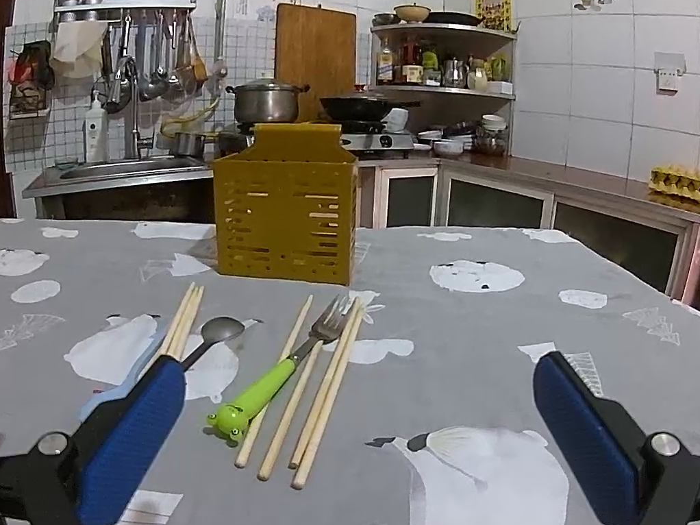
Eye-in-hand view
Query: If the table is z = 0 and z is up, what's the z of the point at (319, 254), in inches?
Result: 1.0 in
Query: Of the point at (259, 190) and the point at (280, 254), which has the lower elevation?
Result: the point at (280, 254)
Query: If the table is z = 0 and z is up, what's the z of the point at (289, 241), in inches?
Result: 1.5 in
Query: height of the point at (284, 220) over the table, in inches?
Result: 2.5 in
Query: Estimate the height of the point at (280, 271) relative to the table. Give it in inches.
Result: 0.0 in
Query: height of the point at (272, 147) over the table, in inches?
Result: 5.2 in
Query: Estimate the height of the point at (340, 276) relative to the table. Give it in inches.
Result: 0.0 in
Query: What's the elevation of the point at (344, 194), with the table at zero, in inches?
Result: 3.7 in
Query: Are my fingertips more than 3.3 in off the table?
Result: yep
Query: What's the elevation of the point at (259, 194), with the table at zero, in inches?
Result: 3.5 in
